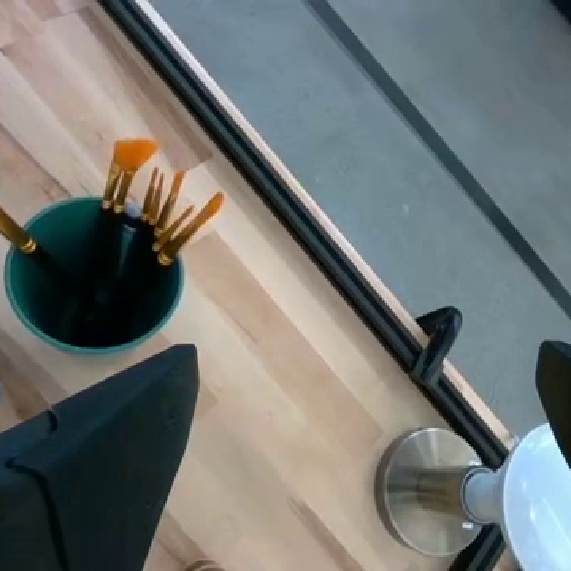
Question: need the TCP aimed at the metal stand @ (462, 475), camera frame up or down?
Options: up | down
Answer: down

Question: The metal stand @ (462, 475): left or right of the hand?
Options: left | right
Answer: right

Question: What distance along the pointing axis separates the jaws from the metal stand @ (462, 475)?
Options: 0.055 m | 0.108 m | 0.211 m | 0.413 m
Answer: 0.211 m

